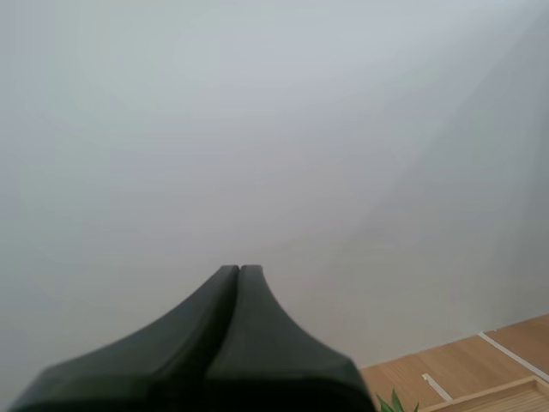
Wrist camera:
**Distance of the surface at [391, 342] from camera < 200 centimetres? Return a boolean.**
true

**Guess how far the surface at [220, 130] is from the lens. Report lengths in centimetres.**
I'd estimate 52.8 centimetres.

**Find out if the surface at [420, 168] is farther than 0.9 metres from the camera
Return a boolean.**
false

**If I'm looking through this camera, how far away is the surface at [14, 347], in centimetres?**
Somewhere near 51.3 centimetres.

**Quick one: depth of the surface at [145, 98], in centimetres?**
Its depth is about 50.2 centimetres.

